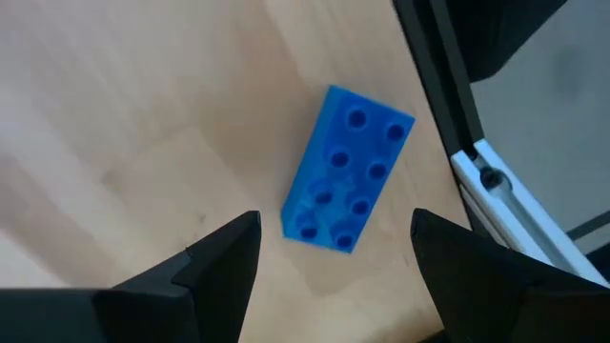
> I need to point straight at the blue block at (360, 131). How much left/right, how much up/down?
right by 0.011 m, up by 0.029 m
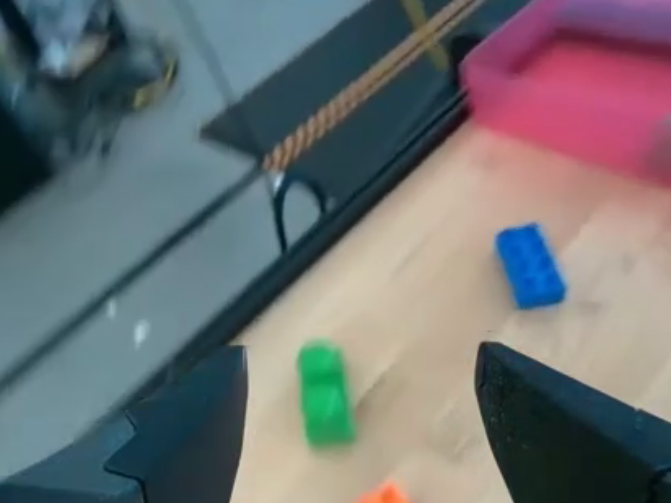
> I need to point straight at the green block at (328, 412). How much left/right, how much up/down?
left by 0.001 m, down by 0.135 m
